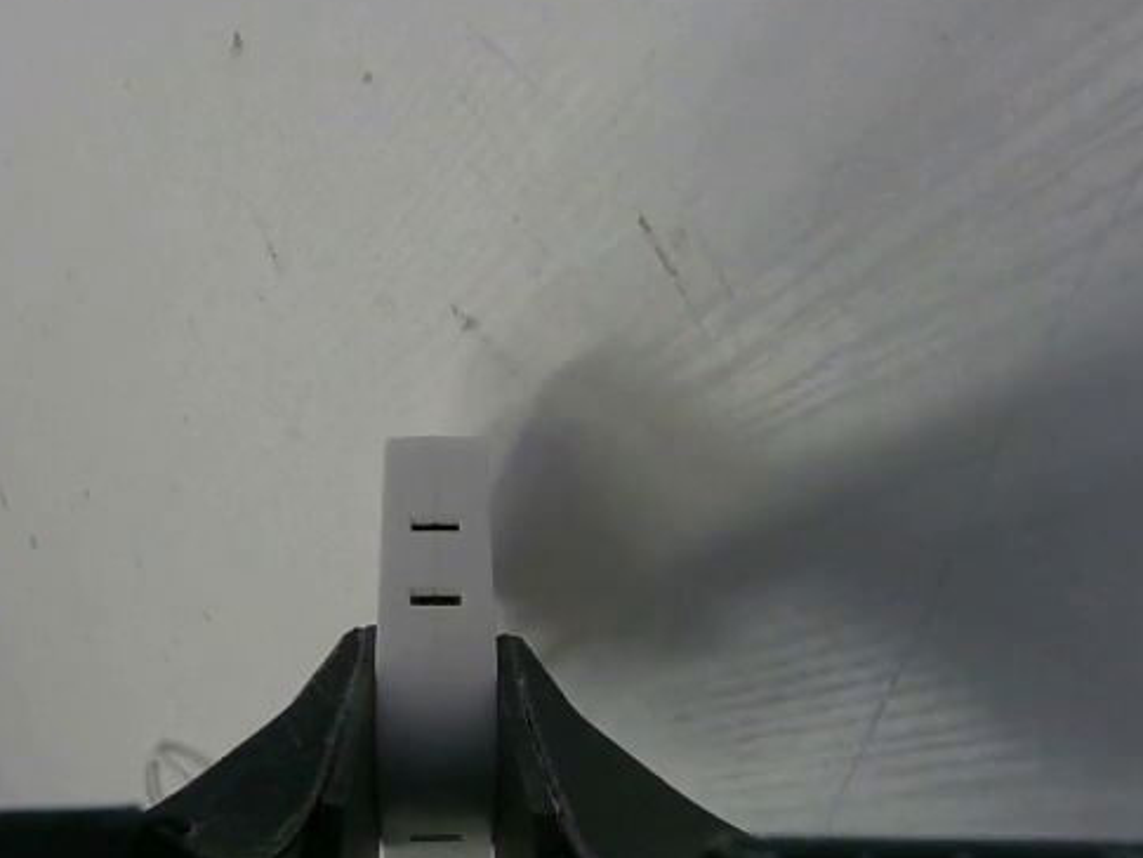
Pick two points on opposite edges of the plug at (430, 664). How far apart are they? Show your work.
Actual size: about 1.6 cm
Edge pixels: (375, 664), (496, 664)
Size in the image = 496 - 375 = 121 px
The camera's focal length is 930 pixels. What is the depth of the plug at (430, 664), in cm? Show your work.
Depth = focal length * actual size / size in the image = 930 * 1.6 / 121 = 12.3 cm
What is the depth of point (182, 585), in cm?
29.0
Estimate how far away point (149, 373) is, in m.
0.262
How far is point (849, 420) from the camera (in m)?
0.127
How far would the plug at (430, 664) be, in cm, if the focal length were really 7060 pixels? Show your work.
Depth = focal length * actual size / size in the image = 7060 * 1.6 / 121 = 93.4 cm
